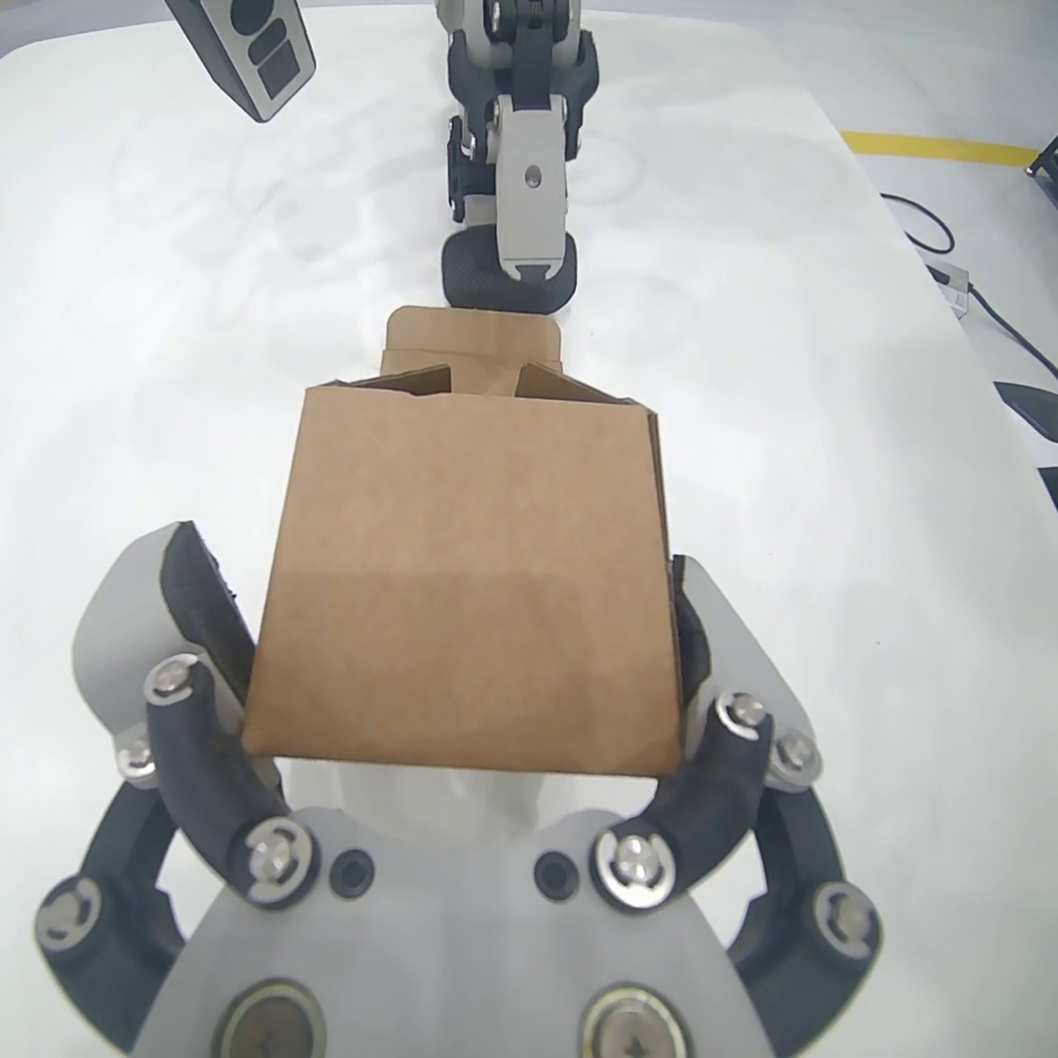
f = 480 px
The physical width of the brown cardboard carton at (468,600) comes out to 80mm.
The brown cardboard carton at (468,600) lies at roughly 94mm from the camera.
